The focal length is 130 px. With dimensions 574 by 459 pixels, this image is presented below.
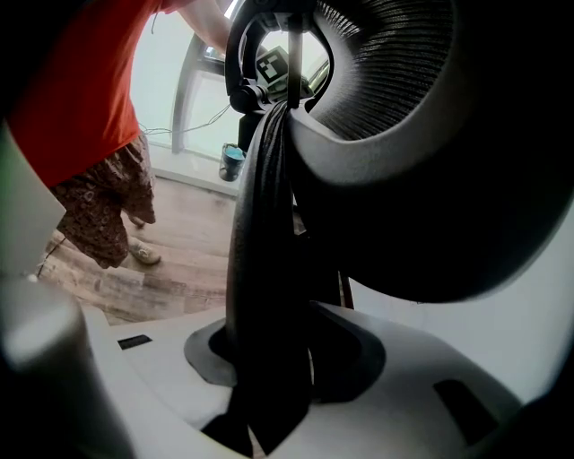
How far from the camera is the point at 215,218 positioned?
3.506 feet

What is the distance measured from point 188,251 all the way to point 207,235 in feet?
0.624

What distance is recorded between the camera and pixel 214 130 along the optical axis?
1022 mm

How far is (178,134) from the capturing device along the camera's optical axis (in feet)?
2.918

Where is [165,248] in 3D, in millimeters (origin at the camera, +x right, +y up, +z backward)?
(-837, -134, -744)

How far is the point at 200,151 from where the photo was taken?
44.91 inches

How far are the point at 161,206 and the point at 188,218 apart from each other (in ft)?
0.830

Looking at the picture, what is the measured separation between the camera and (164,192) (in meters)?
0.900

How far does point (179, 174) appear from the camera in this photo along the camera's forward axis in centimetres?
96.6

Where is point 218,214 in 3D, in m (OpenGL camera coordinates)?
(-0.597, 0.127, -1.100)

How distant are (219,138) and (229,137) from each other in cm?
10.1

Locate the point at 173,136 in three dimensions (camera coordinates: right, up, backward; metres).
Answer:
(-1.057, 0.863, -0.890)

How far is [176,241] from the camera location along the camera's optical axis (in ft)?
2.651

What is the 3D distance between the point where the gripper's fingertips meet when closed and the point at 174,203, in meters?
1.248

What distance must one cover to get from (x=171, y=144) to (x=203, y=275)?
1311mm

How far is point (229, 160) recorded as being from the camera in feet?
3.446

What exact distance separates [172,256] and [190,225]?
27.8 cm

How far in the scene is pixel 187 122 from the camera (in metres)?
0.884

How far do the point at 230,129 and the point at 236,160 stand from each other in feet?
1.164

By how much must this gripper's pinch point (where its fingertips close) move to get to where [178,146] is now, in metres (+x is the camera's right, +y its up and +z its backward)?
(-1.045, 0.859, -0.880)
